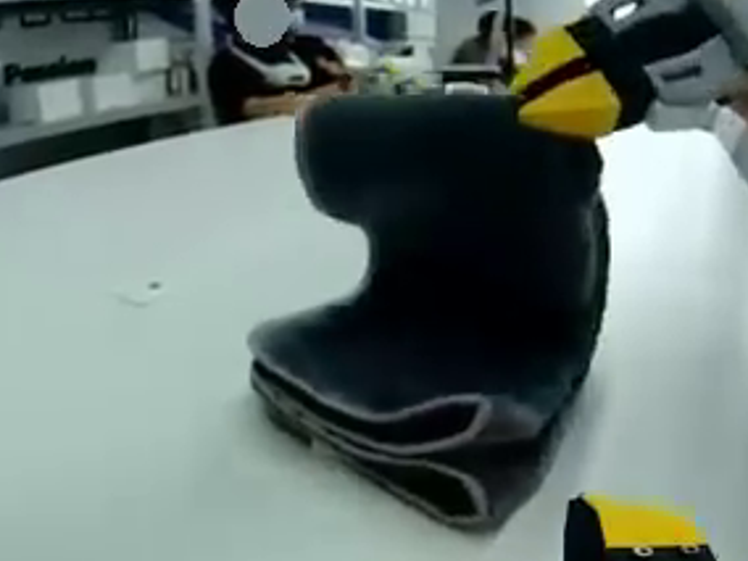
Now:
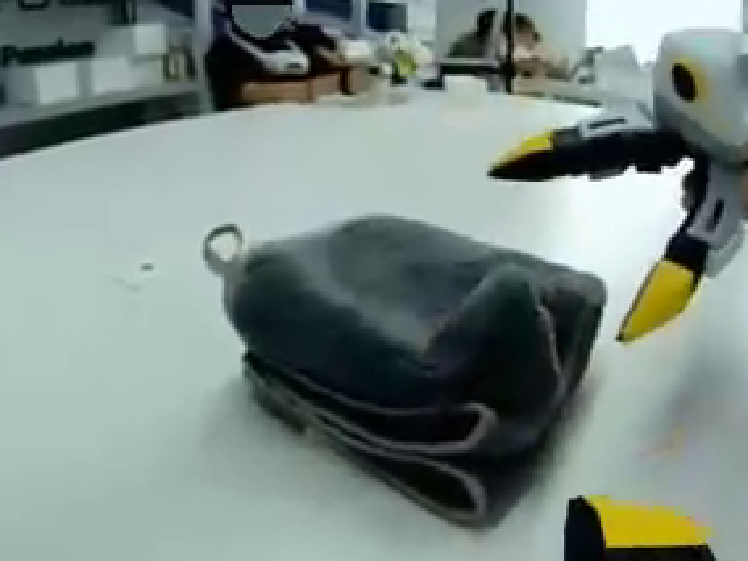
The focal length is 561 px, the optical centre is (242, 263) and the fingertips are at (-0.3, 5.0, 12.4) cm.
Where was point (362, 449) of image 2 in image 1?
[366, 457]
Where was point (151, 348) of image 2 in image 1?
[160, 364]
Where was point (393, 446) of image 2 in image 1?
[396, 451]
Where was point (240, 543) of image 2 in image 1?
[248, 551]
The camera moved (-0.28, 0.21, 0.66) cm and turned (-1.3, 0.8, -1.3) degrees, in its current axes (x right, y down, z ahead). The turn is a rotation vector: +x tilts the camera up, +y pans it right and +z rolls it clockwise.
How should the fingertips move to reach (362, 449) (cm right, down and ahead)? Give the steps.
Same point in image 1: (366, 457)
Lens distortion: small
Corrected for the turn = (366, 457) rotated by (1.3, -0.8, 1.3) degrees = (353, 445)
Parallax in x = 353 - 362 = -9 px, too small to triangulate
Depth by eye ≈ 24.6 cm
Right of the camera ≈ 5.6 cm
Down from the camera ≈ 8.6 cm
Offset = (right, down, depth) - fingertips = (5.6, 8.6, 24.6) - (-0.3, 5.0, 12.4) = (5.9, 3.6, 12.2) cm
Would the fingertips close on that exact spot? no
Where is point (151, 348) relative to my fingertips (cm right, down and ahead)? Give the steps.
Same point in image 1: (160, 364)
Lens distortion: small
Corrected for the turn = (160, 364) rotated by (1.3, -0.8, 1.3) degrees = (150, 349)
Parallax in x = 150 - 151 = -1 px, too small to triangulate
Depth by eye ≈ 35.6 cm
Right of the camera ≈ -5.9 cm
Down from the camera ≈ 5.5 cm
Offset = (right, down, depth) - fingertips = (-5.9, 5.5, 35.6) - (-0.3, 5.0, 12.4) = (-5.6, 0.5, 23.2) cm
Would the fingertips close on that exact spot? no
